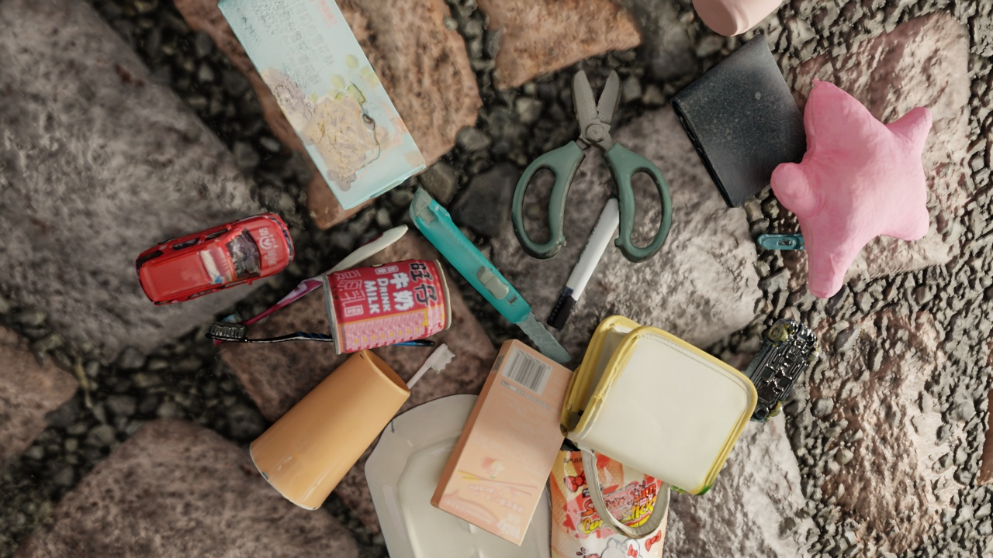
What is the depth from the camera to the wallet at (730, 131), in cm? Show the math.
Edges: (706, 72), (769, 183)
Actual size across the line of sight ≈ 11.2 cm
Size in pixels = sqrt((769 - 706)^2 + (183 - 72)^2) = 128 px
Focal length ≈ 710 px
Distance = focal length * actual size / size in pixels = 710 * 11.2 / 128 = 62.1 cm
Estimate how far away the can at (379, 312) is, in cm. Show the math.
Edges: (327, 314), (448, 290)
Actual size across the line of sight ≈ 10.1 cm
Size in pixels = sqrt((448 - 327)^2 + (314 - 290)^2) = 123 px
Distance = focal length * actual size / size in pixels = 710 * 10.1 / 123 = 58.3 cm
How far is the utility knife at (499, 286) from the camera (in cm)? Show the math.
Edges: (413, 198), (566, 364)
Actual size across the line of sight ≈ 19.7 cm
Size in pixels = sqrt((566 - 413)^2 + (364 - 198)^2) = 226 px
Distance = focal length * actual size / size in pixels = 710 * 19.7 / 226 = 61.9 cm
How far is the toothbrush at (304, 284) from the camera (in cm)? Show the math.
Edges: (230, 322), (408, 227)
Actual size across the line of sight ≈ 16.8 cm
Size in pixels = sqrt((408 - 230)^2 + (322 - 227)^2) = 202 px
Distance = focal length * actual size / size in pixels = 710 * 16.8 / 202 = 59.0 cm
